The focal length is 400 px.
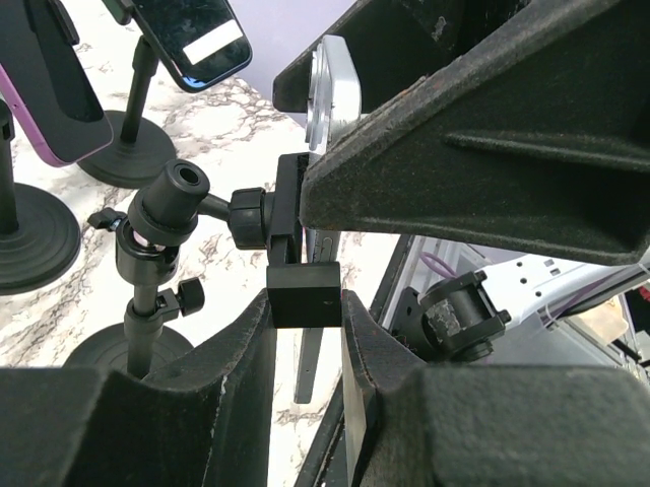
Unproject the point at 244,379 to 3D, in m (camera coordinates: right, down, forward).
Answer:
(-0.018, 0.028, 0.084)

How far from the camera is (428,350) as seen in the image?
1.436ft

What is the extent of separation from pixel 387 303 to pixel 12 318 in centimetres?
40.8

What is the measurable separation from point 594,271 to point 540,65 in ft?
1.261

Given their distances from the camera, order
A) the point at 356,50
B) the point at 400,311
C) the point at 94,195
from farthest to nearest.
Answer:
1. the point at 400,311
2. the point at 94,195
3. the point at 356,50

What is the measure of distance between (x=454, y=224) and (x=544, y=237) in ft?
0.072

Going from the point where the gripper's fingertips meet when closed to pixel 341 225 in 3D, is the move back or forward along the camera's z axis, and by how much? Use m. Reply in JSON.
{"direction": "back", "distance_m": 0.055}

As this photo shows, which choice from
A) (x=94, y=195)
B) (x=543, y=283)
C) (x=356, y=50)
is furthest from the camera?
(x=94, y=195)

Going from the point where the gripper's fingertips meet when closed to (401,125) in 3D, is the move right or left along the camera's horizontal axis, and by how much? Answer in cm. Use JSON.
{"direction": "right", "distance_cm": 2.2}

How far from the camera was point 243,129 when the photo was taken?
1.976 feet

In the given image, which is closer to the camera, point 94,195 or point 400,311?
point 94,195

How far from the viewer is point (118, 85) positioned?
0.523 metres

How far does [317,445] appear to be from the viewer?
15.30 inches

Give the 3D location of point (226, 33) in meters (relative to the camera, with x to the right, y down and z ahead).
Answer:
(-0.084, -0.177, 0.326)

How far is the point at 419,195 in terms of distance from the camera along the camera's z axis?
0.091 m

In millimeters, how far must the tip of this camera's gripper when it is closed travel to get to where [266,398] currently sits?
45

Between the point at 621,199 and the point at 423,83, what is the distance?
0.054 metres

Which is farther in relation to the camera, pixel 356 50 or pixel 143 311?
pixel 143 311

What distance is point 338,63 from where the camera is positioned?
0.111 metres

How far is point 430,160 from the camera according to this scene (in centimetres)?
8.6

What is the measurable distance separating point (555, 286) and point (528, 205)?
1.115 ft

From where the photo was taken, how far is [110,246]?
0.396 m

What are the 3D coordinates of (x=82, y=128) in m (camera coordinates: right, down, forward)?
(-0.148, -0.072, 0.237)

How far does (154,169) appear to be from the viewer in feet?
1.499

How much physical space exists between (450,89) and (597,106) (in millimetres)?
31

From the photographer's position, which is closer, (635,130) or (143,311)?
(635,130)

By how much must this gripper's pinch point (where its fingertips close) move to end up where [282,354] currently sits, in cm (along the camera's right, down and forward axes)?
(-4.2, 9.5, 27.8)
